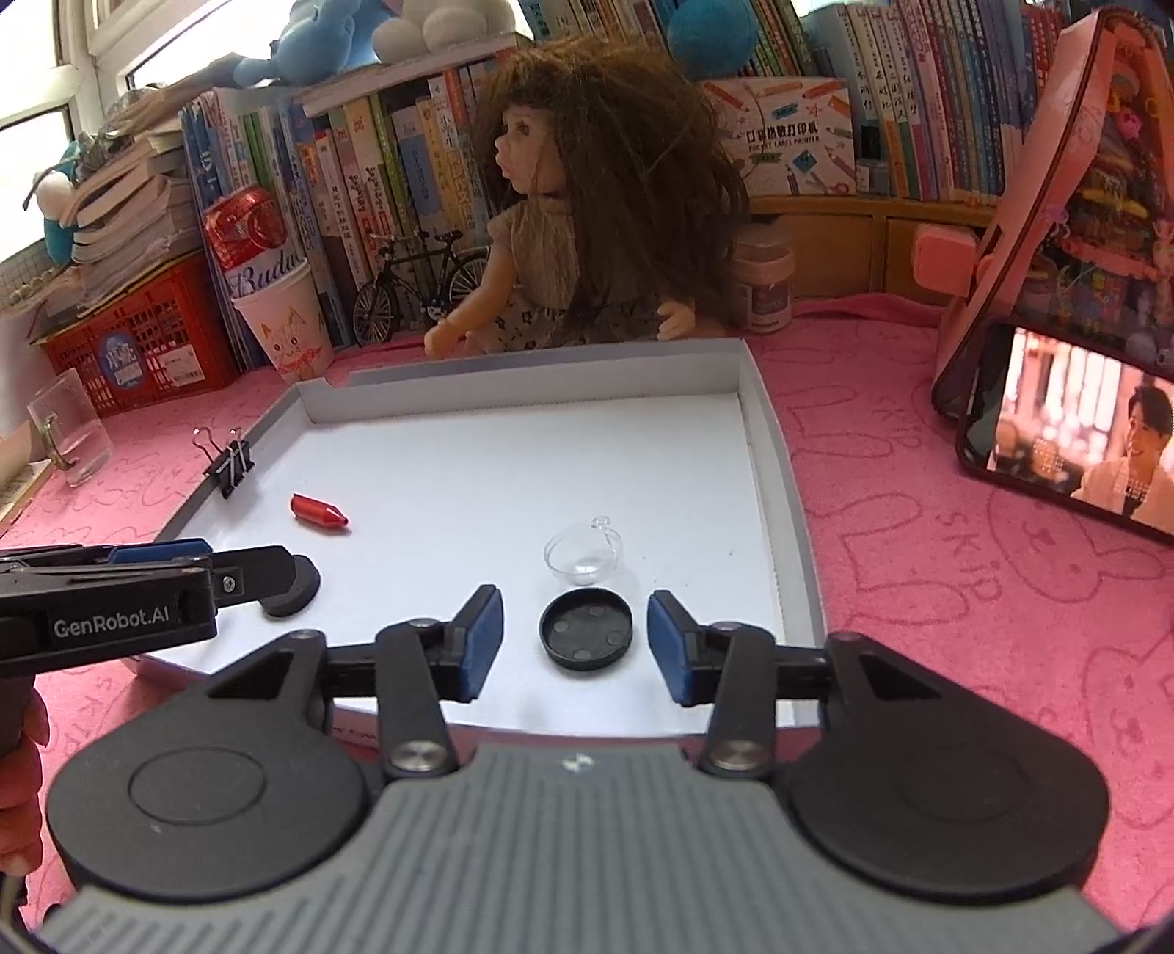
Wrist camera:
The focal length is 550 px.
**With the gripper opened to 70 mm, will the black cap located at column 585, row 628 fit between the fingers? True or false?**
true

